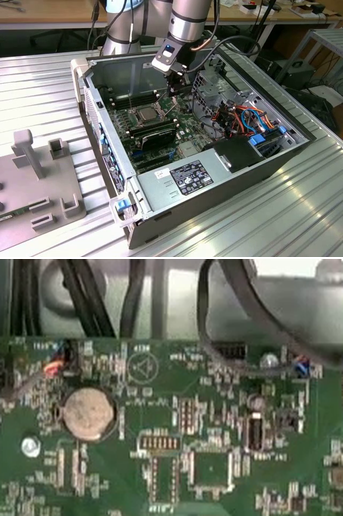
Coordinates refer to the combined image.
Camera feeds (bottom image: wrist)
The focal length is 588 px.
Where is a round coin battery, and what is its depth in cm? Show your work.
Position in the image: (88, 414)
Opposite edges: (69, 432), (108, 394)
Size in pixels = sqrt((108 - 69)^2 + (432 - 394)^2) = 54 px
Real size ≈ 2.1 cm
Depth = focal length * real size / size in pixels = 588 * 2.1 / 54 = 22.9 cm
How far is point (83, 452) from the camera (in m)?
0.237
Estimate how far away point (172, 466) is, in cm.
23.6
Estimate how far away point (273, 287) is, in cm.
25.0
